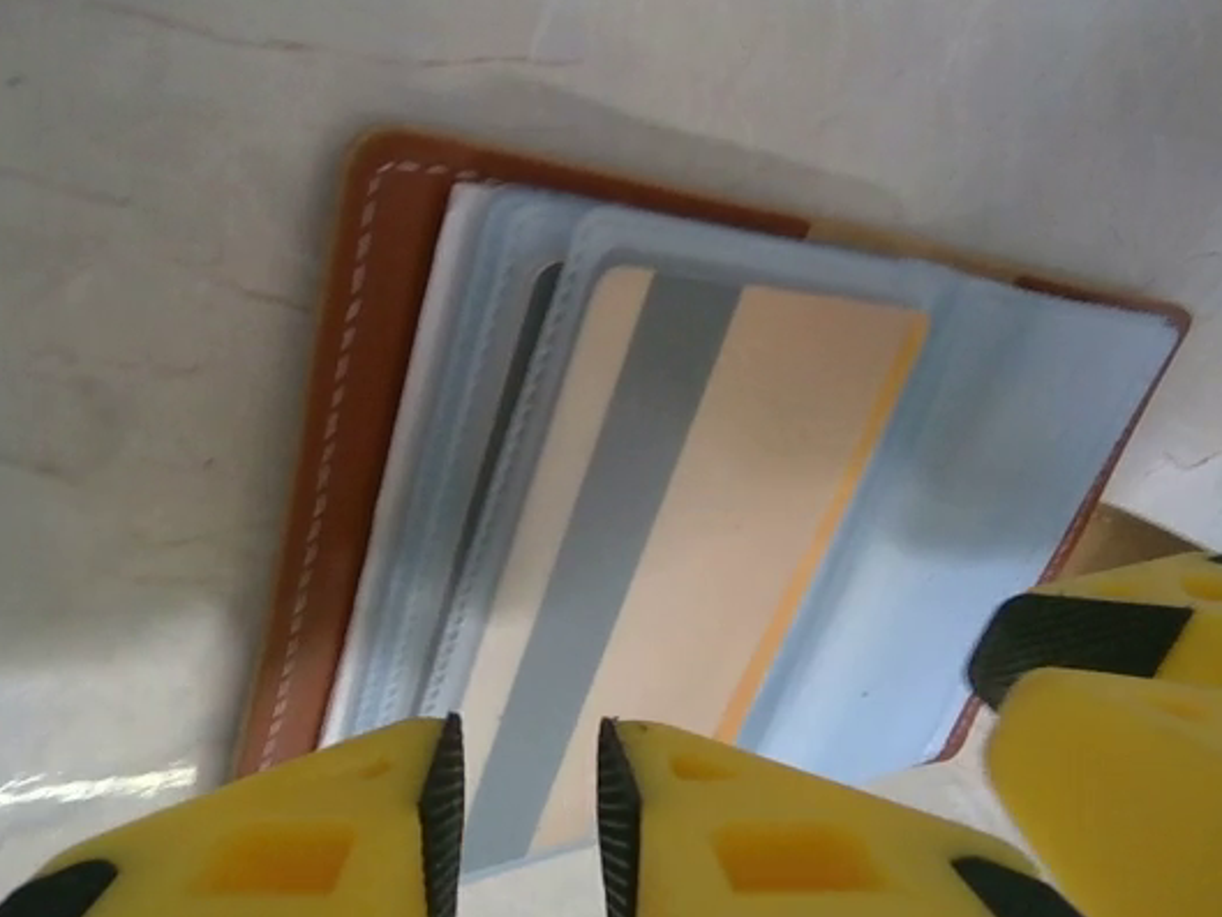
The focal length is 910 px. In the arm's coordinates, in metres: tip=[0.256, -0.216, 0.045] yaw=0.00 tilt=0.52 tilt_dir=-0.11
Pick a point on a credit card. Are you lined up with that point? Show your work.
Credit card: at (689, 490)
Going straight down, the gripper lands at: (459, 663)
Gap right in the picture ≈ 0.031 m
Gap up in the picture ≈ 0.015 m
Picture right, in the arm's axes = (cos(yaw), sin(yaw)) = (cos(0.00), sin(0.00)) = (1.000, 0.000)
Picture up, in the arm's axes = (-sin(yaw), cos(yaw)) = (0.000, 1.000)
Move = gap right * picture right + gap up * picture up = 0.031 * (1.000, 0.000) + 0.015 * (0.000, 1.000) = (0.031, 0.015) m
Goal = tip + move = (0.256, -0.216) + (0.031, 0.015) = (0.287, -0.201) m
Distance to move = sqrt(0.031^2 + 0.015^2) = 0.034 m
Lined up (within 0.02 m)? 0.034 >= 0.02, so no
